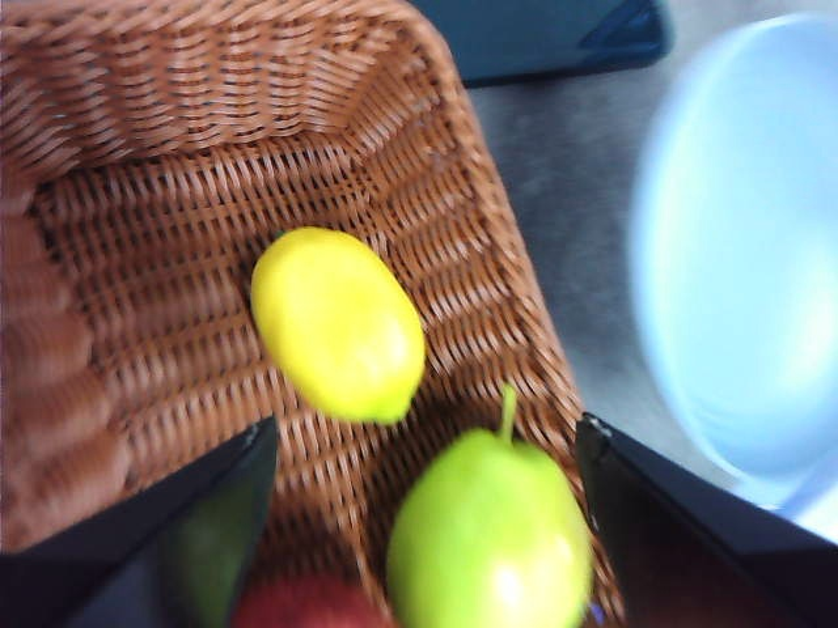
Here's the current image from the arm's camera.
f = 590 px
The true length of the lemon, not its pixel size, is 3.1 inches.
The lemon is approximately 2.1 inches in width.
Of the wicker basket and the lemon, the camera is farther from the wicker basket.
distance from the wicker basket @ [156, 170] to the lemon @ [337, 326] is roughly 4.0 inches
